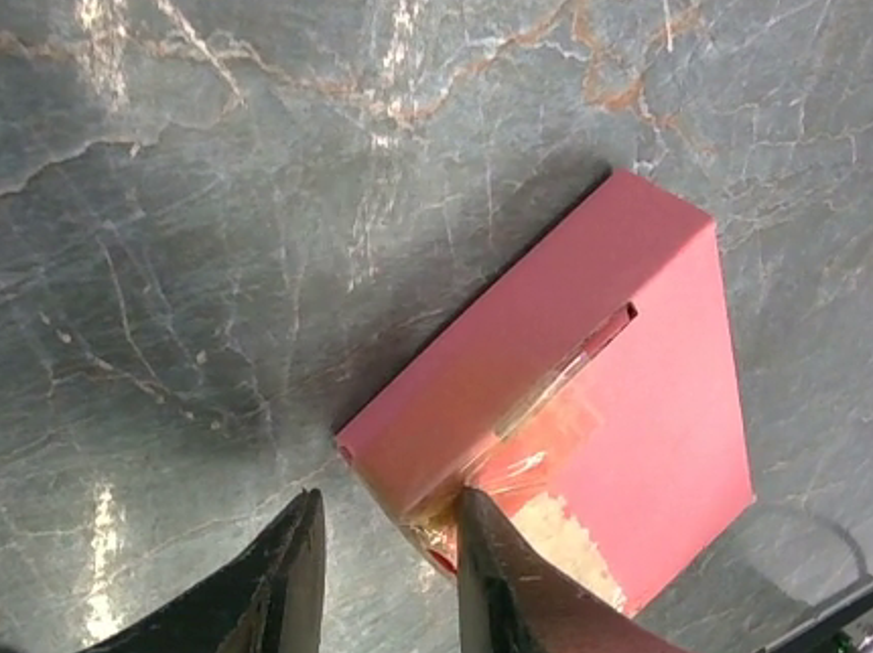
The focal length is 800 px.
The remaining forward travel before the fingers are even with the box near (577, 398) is 1.7 centimetres.
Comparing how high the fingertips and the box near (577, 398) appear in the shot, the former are lower.
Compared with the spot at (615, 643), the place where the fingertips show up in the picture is higher.
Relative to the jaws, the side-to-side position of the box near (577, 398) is 3.6 centimetres to the right.
